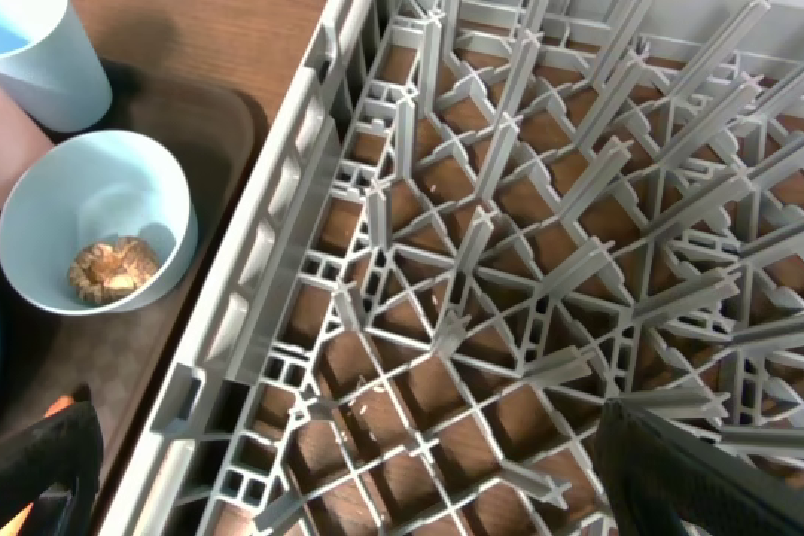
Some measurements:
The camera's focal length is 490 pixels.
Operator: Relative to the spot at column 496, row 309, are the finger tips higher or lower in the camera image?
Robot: lower
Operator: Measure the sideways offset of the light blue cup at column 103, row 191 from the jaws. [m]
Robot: 0.177 m left
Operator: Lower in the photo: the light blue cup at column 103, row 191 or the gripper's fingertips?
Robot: the gripper's fingertips
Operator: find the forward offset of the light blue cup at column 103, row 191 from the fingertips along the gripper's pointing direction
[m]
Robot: 0.259 m
